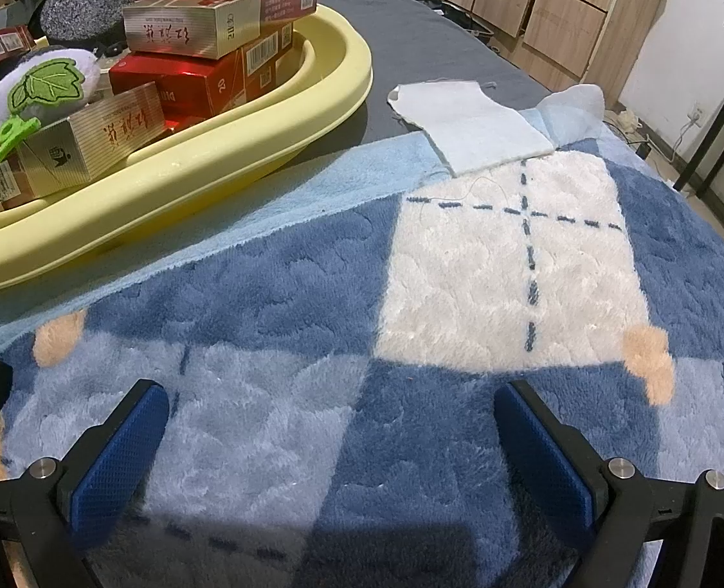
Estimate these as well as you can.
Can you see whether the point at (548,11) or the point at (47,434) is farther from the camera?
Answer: The point at (548,11)
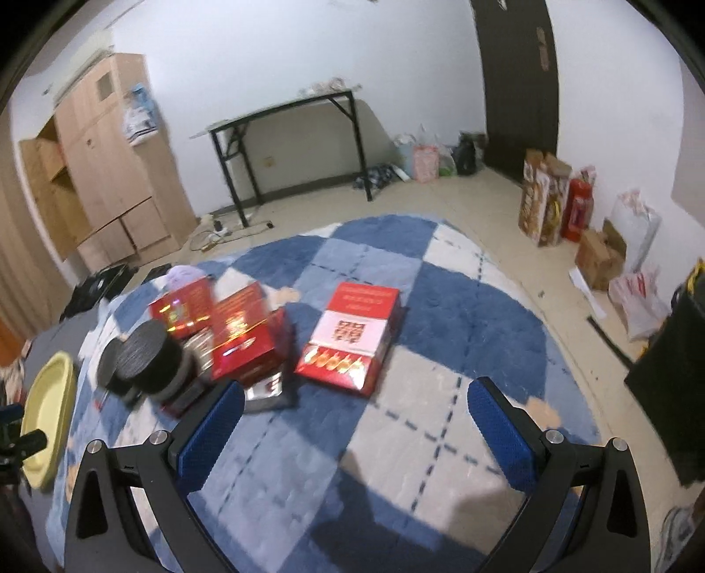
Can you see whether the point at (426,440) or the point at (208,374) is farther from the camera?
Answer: The point at (208,374)
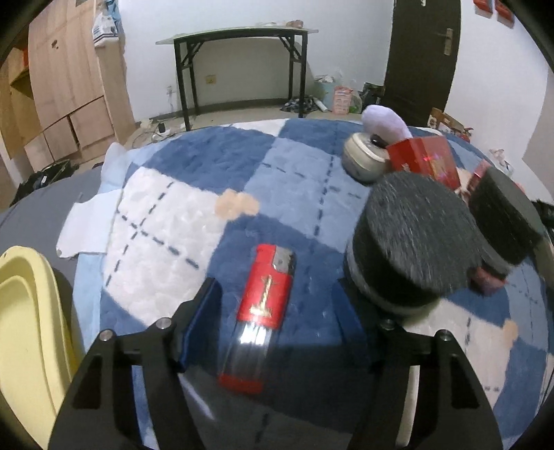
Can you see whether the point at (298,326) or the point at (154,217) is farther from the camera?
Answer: The point at (154,217)
